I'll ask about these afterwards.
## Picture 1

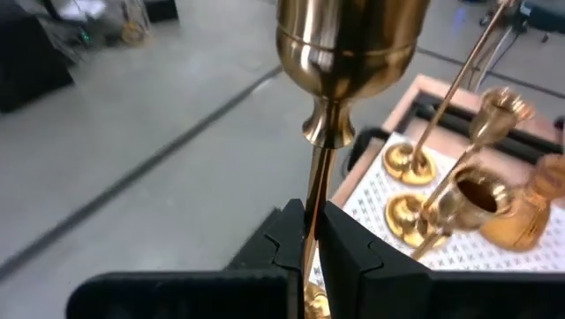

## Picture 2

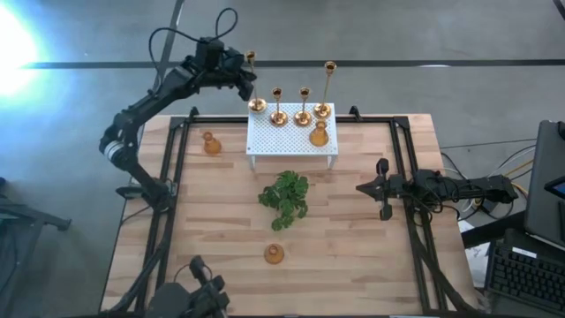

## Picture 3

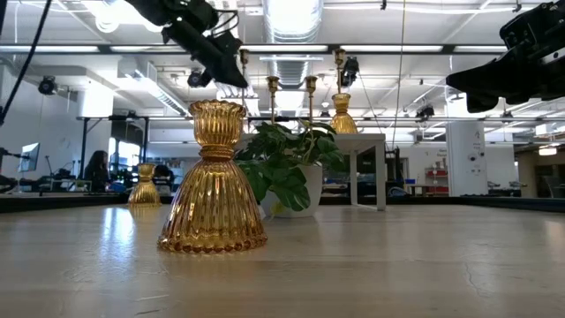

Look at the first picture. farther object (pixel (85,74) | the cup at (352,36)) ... Pixel (85,74).
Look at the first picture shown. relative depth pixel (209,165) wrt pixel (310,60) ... 1.54 m.
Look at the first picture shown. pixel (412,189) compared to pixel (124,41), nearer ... Pixel (412,189).
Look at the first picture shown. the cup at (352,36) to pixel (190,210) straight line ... 1.47 m.
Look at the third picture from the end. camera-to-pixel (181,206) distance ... 1.44 m.
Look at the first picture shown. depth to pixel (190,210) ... 1.42 m.
